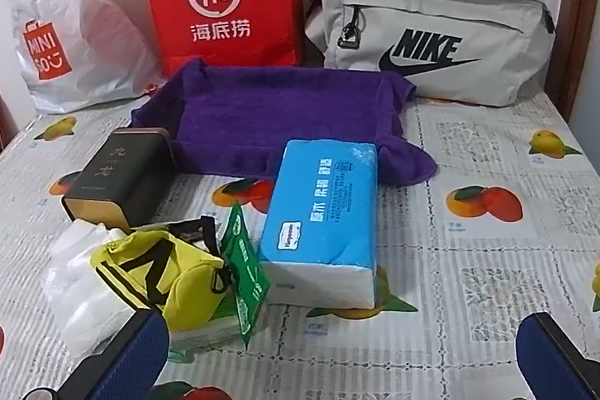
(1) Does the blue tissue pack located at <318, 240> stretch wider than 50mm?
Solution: Yes
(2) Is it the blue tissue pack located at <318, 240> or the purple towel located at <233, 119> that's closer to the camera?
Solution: The blue tissue pack
